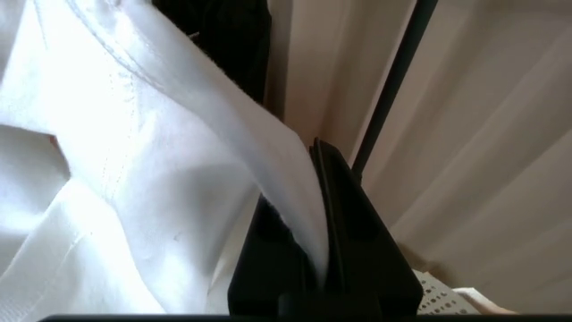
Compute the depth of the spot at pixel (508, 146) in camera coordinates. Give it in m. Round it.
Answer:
0.64 metres
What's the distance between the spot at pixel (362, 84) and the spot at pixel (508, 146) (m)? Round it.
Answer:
0.36 metres
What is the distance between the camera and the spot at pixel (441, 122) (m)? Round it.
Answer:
0.66 metres
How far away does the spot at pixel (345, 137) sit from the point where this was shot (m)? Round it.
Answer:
0.78 metres
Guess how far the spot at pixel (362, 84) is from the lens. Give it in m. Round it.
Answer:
0.65 metres
